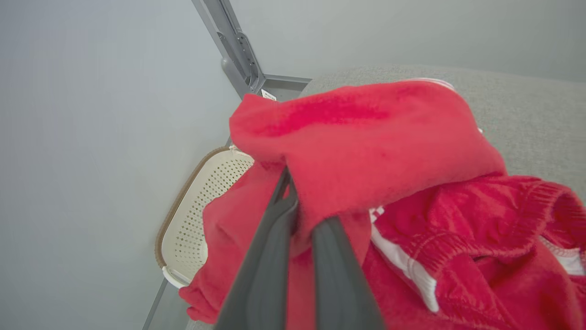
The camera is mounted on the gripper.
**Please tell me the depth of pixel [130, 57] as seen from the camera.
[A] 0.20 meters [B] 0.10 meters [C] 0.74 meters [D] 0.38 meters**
[D]

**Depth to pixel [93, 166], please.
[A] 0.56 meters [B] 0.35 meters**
[B]

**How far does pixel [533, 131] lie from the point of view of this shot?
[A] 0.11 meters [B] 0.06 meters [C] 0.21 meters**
[C]

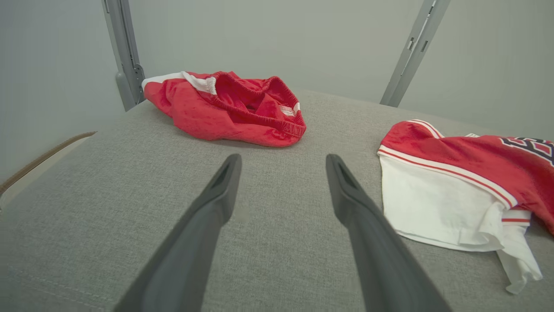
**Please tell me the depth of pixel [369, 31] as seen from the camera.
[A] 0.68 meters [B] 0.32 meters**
[A]

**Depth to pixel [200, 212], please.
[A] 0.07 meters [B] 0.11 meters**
[A]

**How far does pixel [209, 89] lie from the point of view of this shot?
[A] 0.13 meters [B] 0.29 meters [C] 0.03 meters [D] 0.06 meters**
[B]

